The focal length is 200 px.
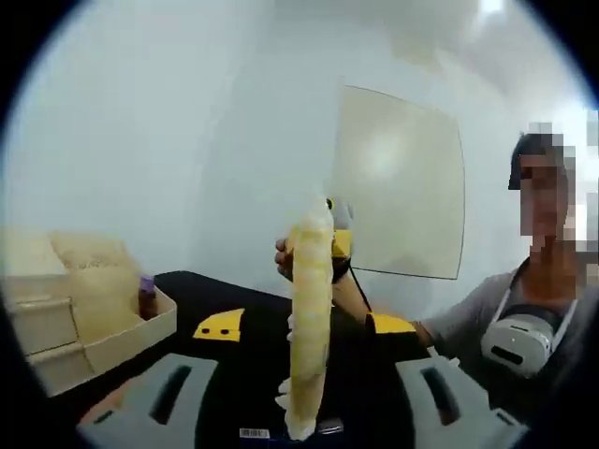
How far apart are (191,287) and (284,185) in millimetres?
467

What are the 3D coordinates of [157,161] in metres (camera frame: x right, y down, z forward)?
(-0.458, -0.199, 0.478)

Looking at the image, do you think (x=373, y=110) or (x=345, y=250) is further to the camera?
(x=373, y=110)

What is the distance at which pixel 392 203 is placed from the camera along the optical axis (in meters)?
0.656

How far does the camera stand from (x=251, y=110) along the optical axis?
72.2 centimetres

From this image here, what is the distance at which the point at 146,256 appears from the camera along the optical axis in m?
0.490

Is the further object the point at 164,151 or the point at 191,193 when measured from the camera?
the point at 191,193

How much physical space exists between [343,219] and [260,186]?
49.9cm

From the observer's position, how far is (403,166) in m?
0.663

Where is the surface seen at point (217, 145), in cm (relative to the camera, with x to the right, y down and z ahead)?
(-35.2, -32.7, 72.0)

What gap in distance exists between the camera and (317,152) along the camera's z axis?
690 mm

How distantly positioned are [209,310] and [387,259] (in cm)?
58.2

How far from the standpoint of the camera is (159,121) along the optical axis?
1.410 ft

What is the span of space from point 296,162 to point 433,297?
0.746 meters

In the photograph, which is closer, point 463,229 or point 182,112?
point 182,112

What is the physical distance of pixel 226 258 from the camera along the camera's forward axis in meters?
0.689

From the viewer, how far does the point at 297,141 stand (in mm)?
699

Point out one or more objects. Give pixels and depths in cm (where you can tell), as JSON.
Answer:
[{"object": "cream board", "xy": [398, 178], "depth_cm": 66.2}, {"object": "grey shirt", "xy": [487, 309]}, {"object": "small purple cosmetic bottle", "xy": [147, 297], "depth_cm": 23.9}, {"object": "cream padded strip", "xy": [309, 299]}, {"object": "cream wooden organizer", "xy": [84, 309]}, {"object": "black table", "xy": [225, 299], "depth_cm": 51.4}]
